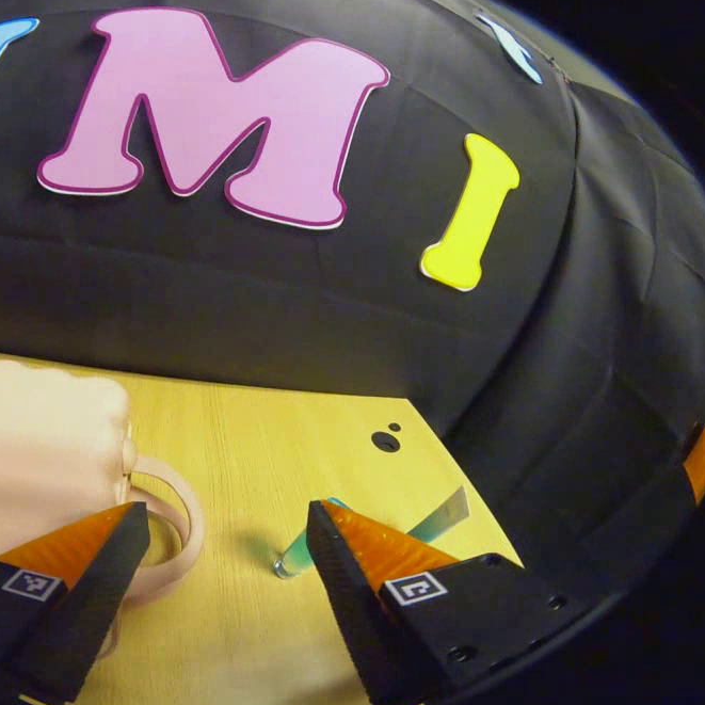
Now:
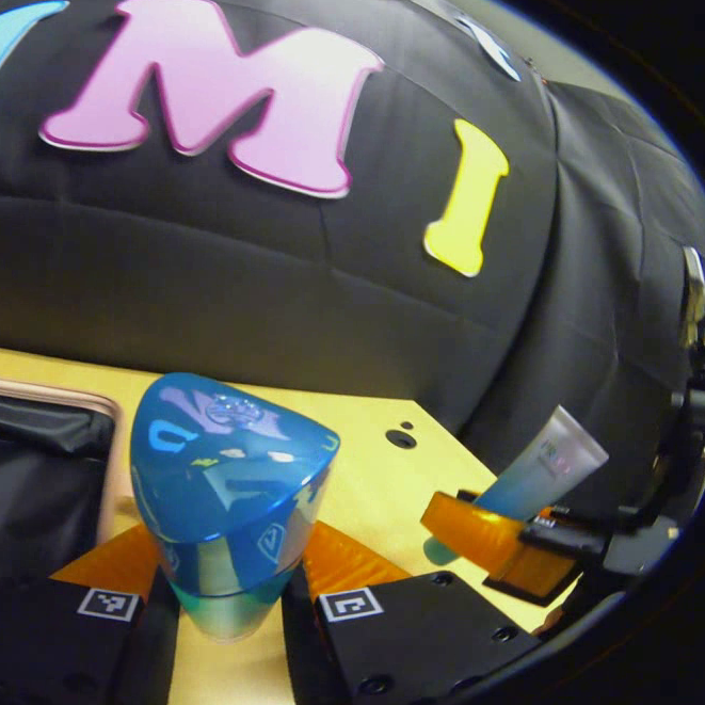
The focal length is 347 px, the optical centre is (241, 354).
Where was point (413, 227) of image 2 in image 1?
[410, 250]
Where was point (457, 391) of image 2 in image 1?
[449, 393]
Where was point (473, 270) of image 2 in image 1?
[470, 286]
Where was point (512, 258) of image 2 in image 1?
[514, 270]
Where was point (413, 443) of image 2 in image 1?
[397, 446]
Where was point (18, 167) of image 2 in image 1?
[17, 210]
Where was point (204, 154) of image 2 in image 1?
[200, 193]
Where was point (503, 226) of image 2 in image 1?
[507, 241]
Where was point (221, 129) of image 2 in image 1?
[216, 167]
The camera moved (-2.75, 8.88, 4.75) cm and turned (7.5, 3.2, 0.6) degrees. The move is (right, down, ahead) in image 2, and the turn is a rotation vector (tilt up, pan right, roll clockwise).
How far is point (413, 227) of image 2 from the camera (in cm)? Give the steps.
Same point in image 1: (410, 250)
Lens distortion: too large to triangulate
Estimated depth: about 40.5 cm
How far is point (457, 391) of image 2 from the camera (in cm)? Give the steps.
Same point in image 1: (449, 393)
Lens distortion: too large to triangulate
Estimated depth: about 62.4 cm
